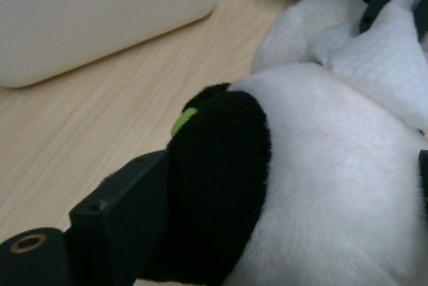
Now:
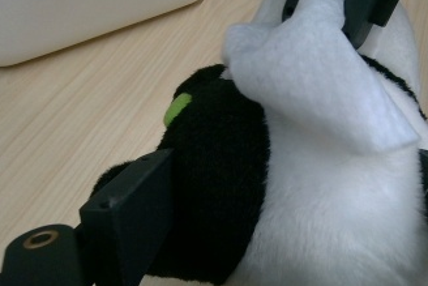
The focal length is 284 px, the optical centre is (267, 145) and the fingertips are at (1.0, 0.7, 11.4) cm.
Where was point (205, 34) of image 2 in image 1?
[214, 50]
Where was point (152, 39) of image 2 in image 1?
[162, 56]
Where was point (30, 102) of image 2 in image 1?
[46, 123]
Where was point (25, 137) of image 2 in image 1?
[43, 159]
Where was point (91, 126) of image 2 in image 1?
[107, 147]
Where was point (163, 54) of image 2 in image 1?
[174, 71]
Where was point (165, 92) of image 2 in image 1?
[175, 110]
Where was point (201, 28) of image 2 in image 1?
[210, 43]
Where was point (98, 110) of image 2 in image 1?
[112, 130]
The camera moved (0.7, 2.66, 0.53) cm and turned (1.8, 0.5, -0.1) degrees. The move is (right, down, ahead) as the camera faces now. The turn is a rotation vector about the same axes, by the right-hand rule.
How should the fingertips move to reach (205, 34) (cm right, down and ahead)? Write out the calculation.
In image 1: (214, 50)
Lens distortion: small
Without the rotation = (214, 50) rotated by (-1.8, -0.5, 0.1) degrees = (212, 60)
Disparity in y = 60 − 34 = 26 px
Pixels from centre = 60 − 145 = -85 px
Depth = (focal length × move down − pixels from centre × move ahead) / disparity = (284 × 2.66 − (-85) × 0.53) / 26 = (755.44 − (-45.05)) / 26 = 800.49 / 26 = 30.8 cm
Right of the camera = (x − centre x) × depth / focal length = (205 − 267) × 30.8 / 284 = -6.7 cm
Down from the camera = (y − centre y) × depth / focal length = (34 − 145) × 30.8 / 284 = -12.0 cm
Offset = (right, down, depth) − fingertips = (-6.7, -12.0, 30.8) − (1.0, 0.7, 11.4) = (-7.7, -12.7, 19.4) cm
Is that point where the fingertips would close? no
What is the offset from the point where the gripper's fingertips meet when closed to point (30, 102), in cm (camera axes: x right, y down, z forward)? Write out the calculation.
In image 1: (46, 123)
Lens distortion: small
Without the rotation = (46, 123) rotated by (-1.8, -0.5, 0.1) degrees = (42, 131)
Disparity in y = 131 − 102 = 29 px
Pixels from centre = 131 − 145 = -14 px
Depth = (focal length × move down − pixels from centre × move ahead) / disparity = (284 × 2.66 − (-14) × 0.53) / 29 = (755.44 − (-7.42)) / 29 = 762.86 / 29 = 26.3 cm
Right of the camera ≈ -22.2 cm
Down from the camera ≈ -4.0 cm
Offset = (right, down, depth) − fingertips = (-22.2, -4.0, 26.3) − (1.0, 0.7, 11.4) = (-23.2, -4.7, 14.9) cm
Is that point where the fingertips would close? no
